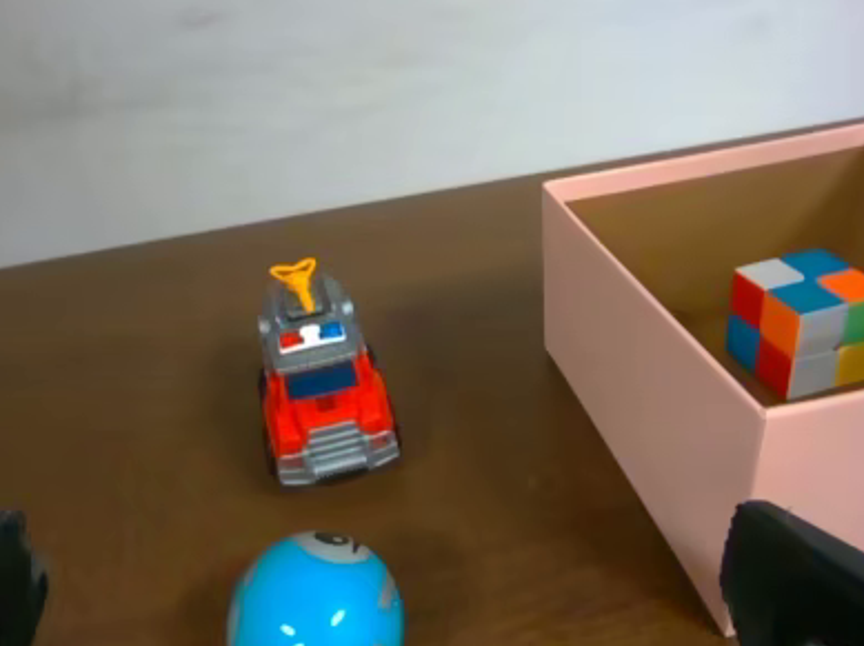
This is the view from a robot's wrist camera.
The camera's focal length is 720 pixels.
Taking the blue ball as reference, the cube seen at (x=809, y=323) appears on the right side in the photo.
the on-screen vertical direction for getting the toy truck to the blue ball is down
The sideways direction that takes the gripper away from the toy truck is right.
